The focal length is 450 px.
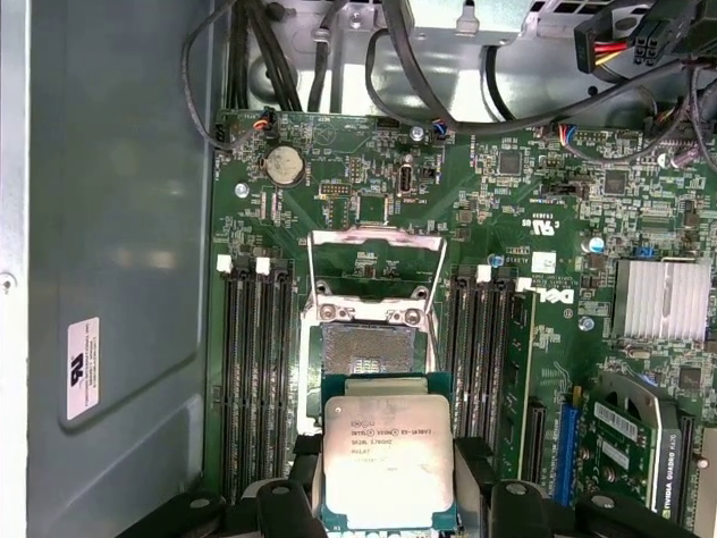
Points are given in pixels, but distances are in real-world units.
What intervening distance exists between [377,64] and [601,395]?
0.215m

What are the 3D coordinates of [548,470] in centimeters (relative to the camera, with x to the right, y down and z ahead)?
(10.8, 11.4, 25.2)

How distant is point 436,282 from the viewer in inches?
9.62

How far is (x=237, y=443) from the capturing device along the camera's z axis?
0.831 ft

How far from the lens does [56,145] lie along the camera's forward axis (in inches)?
4.93

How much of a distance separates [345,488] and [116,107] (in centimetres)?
15.0

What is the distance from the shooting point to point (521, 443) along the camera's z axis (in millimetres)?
221

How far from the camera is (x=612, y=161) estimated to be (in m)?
0.240

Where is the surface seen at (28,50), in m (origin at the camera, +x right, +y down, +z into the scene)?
(-0.074, -0.049, 0.100)

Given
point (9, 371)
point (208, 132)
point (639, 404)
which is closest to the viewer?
point (9, 371)

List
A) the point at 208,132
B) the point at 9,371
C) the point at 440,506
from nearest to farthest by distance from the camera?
the point at 9,371 → the point at 440,506 → the point at 208,132

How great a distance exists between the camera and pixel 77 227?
137 mm

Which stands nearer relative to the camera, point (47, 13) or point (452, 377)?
point (47, 13)

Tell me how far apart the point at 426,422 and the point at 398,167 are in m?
0.146

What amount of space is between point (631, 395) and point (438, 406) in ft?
0.364

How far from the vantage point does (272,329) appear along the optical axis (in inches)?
9.79

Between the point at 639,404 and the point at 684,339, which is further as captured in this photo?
the point at 684,339

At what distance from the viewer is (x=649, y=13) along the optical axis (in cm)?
16.2

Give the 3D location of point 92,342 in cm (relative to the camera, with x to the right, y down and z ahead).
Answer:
(-8.8, 2.4, 14.7)

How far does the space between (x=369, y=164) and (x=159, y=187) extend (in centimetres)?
10.9

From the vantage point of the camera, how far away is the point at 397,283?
249 millimetres

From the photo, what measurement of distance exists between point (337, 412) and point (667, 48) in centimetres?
17.5

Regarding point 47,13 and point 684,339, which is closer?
point 47,13
